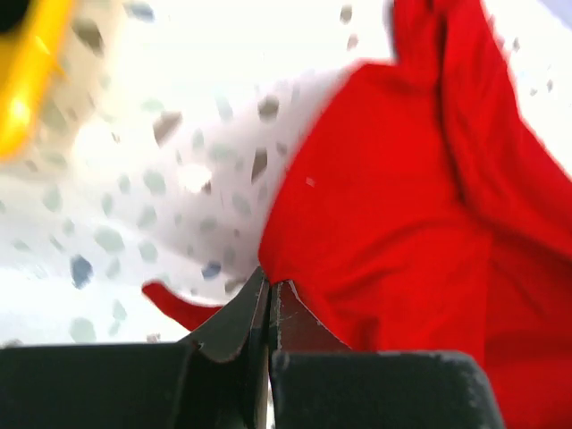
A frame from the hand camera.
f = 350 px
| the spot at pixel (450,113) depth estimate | 329 millimetres |
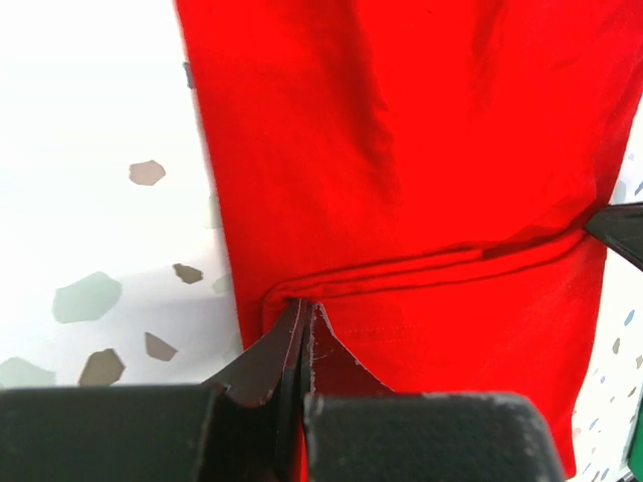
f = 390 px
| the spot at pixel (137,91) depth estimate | 110 millimetres |
